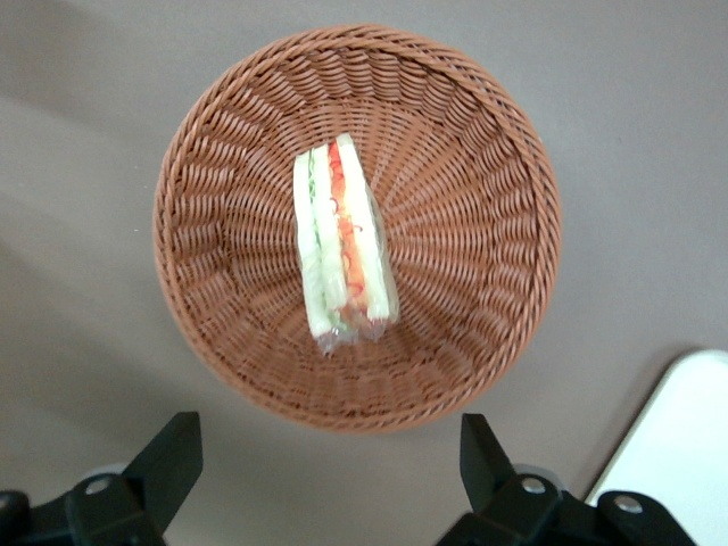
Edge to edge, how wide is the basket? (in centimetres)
29.0 cm.
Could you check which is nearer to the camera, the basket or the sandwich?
The sandwich.
